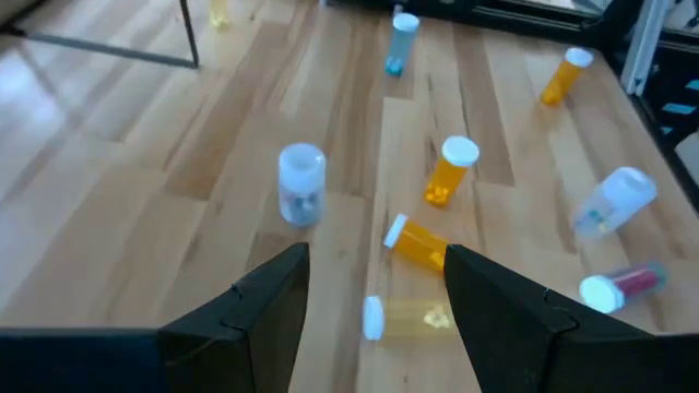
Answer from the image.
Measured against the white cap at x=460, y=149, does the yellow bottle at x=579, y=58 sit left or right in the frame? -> Right
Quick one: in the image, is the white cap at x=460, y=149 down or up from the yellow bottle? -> Down
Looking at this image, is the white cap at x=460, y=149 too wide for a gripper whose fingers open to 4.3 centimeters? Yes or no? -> No
